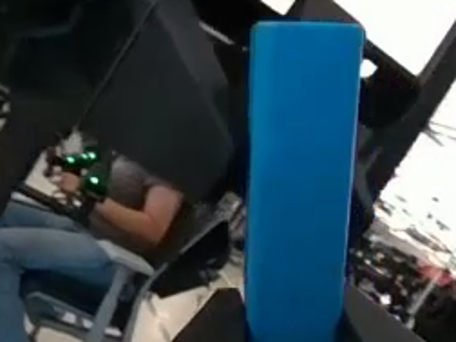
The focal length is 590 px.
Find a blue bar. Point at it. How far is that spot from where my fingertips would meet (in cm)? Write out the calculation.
Where the fingertips would meet: pixel (286, 319), depth ≈ 11.0 cm
Blue bar: pixel (306, 51), depth ≈ 8.2 cm
Forward = object depth - fingertip depth = 8.2 - 11.0 = -2.8 cm
Right of the fingertips ≈ 0.0 cm
Down from the fingertips ≈ -4.2 cm
Distance = √(forward² + right² + down²) = √((-2.8)² + 0.0² + (-4.2)²) = 5.0 cm
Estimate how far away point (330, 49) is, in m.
0.082
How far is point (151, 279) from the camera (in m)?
2.043
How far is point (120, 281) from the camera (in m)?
1.998
